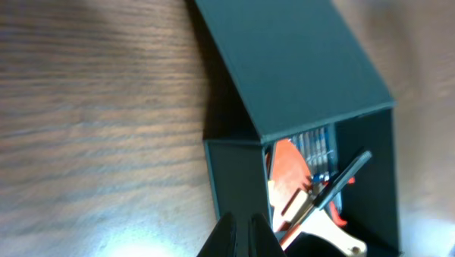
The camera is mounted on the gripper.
Where in the image do you see the container, and how far from the camera (in m)? Write "None" for anything that's not in the picture.
=> [227, 179], 0.209 metres
